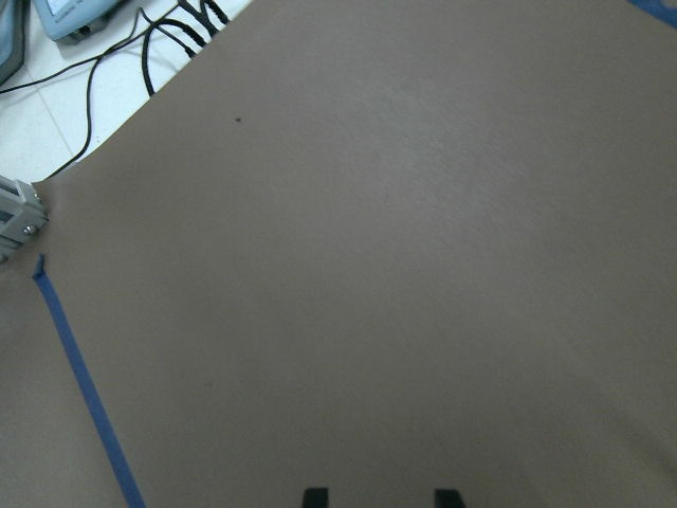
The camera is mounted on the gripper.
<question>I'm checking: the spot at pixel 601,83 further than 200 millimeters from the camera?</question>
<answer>yes</answer>
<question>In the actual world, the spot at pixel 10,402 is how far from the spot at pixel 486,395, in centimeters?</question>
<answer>31.5 centimeters</answer>
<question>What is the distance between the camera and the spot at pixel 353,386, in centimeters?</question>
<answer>25.6 centimeters</answer>
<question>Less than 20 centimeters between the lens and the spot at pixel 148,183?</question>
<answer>no</answer>
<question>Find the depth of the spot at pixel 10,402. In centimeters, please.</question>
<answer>33.4 centimeters</answer>
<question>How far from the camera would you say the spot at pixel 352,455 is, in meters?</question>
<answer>0.245 meters</answer>
